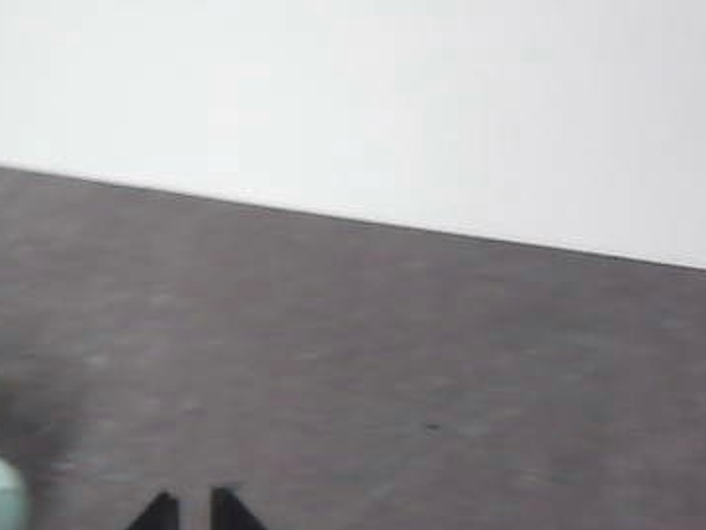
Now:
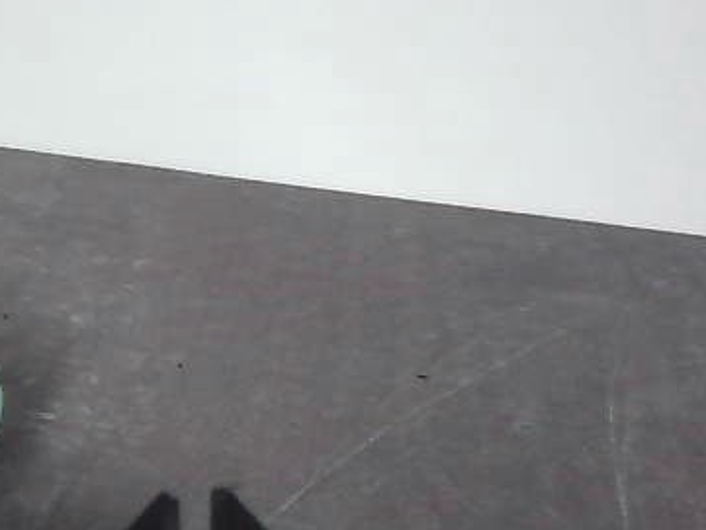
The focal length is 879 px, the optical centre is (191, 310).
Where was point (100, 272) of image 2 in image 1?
[119, 309]
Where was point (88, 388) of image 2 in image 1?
[105, 436]
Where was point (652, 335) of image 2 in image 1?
[660, 382]
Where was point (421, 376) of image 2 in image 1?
[431, 425]
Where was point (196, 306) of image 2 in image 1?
[211, 347]
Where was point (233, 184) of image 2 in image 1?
[251, 212]
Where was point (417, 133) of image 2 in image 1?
[434, 165]
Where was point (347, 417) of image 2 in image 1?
[354, 470]
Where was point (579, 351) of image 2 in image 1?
[587, 399]
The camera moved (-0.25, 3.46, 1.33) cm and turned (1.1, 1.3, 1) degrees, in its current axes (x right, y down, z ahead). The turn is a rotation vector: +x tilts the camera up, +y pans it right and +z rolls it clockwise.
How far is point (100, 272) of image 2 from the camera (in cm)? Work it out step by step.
Match in image 1: (119, 309)
Lens distortion: small
Corrected for the turn = (119, 309) rotated by (-1.1, -1.3, -1) degrees = (99, 327)
Disparity in y = 327 − 272 = 55 px
Pixels from centre = 327 − 310 = 17 px
Depth = (focal length × move down − pixels from centre × move ahead) ÷ disparity = (879 × 3.46 − 17 × 1.33) ÷ 55 = (3041.34 − 22.61) ÷ 55 = 3018.73 ÷ 55 = 54.9 cm
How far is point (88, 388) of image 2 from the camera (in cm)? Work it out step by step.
Match in image 1: (105, 436)
Lens distortion: small
Corrected for the turn = (105, 436) rotated by (-1.1, -1.3, -1) degrees = (87, 455)
Disparity in y = 455 − 388 = 67 px
Pixels from centre = 455 − 310 = 145 px
Depth = (focal length × move down − pixels from centre × move ahead) ÷ disparity = (879 × 3.46 − 145 × 1.33) ÷ 67 = (3041.34 − 192.85) ÷ 67 = 2848.49 ÷ 67 = 42.5 cm
